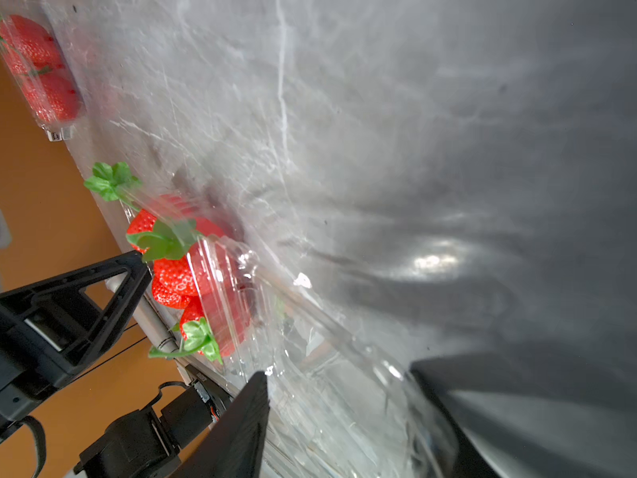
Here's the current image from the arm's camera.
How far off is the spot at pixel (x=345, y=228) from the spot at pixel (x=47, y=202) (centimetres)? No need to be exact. Estimated: 76 centimetres.
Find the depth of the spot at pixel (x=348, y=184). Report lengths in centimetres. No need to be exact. Roughly 8 centimetres.
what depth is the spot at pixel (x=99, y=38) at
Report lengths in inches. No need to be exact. Maybe 8 inches.
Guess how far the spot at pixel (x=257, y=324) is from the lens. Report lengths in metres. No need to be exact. 0.17 metres.
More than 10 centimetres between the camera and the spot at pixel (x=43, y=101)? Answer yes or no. yes
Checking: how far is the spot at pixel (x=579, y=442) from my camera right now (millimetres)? It's about 61 millimetres away.
